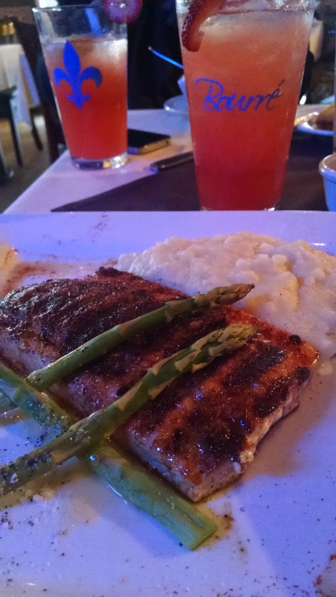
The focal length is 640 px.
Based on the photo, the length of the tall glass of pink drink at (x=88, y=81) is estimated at 13 cm.
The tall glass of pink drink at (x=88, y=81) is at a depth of 52 cm.
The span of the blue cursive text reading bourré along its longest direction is 5 cm.
